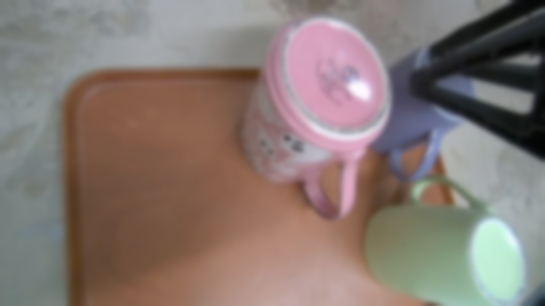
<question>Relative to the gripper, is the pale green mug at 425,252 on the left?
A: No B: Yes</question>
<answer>A</answer>
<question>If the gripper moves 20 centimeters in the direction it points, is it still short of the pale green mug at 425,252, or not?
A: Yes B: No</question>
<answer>B</answer>
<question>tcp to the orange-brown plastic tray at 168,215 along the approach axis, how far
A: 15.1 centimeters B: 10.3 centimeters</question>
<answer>B</answer>
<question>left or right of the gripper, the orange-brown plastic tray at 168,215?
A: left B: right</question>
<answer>A</answer>
